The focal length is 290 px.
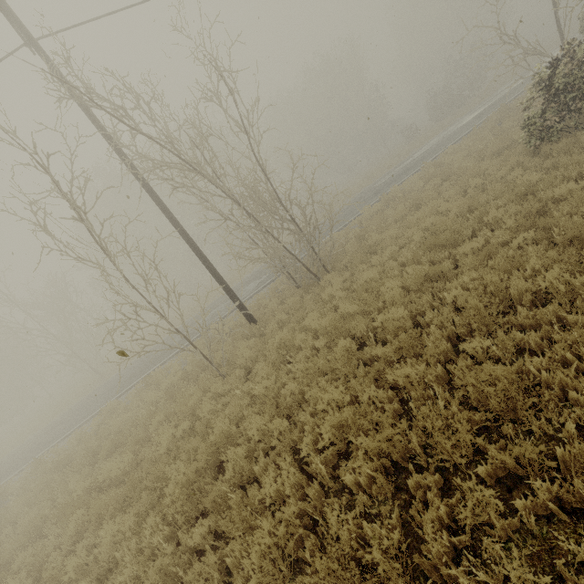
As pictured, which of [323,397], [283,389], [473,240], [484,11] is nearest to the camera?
[323,397]

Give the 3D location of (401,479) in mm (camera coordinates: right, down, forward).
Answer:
(1457, 2485, 3869)

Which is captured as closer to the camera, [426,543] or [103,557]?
[426,543]

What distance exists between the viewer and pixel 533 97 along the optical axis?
9.22m

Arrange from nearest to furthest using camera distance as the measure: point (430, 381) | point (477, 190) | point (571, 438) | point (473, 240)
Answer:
point (571, 438)
point (430, 381)
point (473, 240)
point (477, 190)

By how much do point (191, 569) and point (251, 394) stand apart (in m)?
3.69

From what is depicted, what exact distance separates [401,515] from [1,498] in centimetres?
1784

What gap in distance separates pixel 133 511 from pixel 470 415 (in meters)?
6.59

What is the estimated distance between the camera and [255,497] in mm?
4676

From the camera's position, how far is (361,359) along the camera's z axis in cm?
636

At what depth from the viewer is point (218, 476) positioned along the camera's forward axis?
6.07 metres

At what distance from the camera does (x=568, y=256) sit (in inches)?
197

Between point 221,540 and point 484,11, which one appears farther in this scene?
point 484,11

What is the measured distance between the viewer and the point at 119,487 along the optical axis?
7.52 m

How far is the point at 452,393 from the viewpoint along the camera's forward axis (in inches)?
176

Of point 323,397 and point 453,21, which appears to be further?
point 453,21

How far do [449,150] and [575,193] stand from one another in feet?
42.7

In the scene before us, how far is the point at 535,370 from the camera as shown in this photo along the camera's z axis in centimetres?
361

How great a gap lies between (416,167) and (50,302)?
31.3 metres

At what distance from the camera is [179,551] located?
4637 mm

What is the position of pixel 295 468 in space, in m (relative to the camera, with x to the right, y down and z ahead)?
(0.05, 2.84, 4.70)

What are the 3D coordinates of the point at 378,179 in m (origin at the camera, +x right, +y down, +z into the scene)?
(7.55, -9.87, 25.58)
